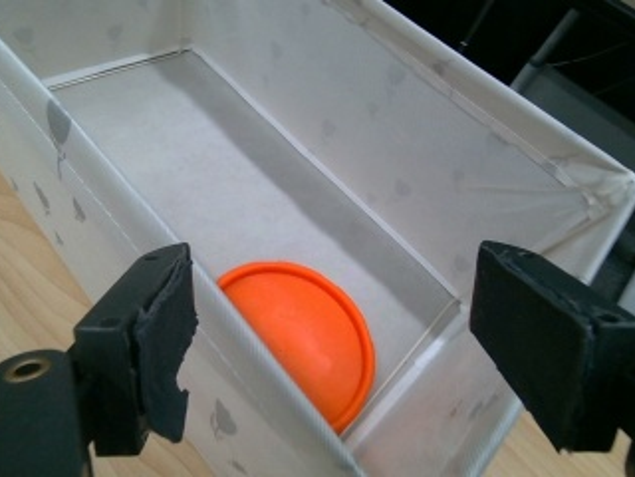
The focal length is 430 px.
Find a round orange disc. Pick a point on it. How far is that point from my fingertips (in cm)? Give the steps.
Where the fingertips would meet: at (331, 263), depth ≈ 11.2 cm
Round orange disc: at (304, 332), depth ≈ 35.3 cm
Ahead = object depth - fingertip depth = 35.3 - 11.2 = 24.1 cm
Right of the fingertips ≈ -0.3 cm
Down from the fingertips ≈ 7.1 cm
Total distance = √(ahead² + right² + down²) = √(24.1² + (-0.3)² + 7.1²) = 25.1 cm
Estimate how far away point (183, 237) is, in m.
0.391
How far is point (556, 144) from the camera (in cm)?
30.4
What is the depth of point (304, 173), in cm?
46.9
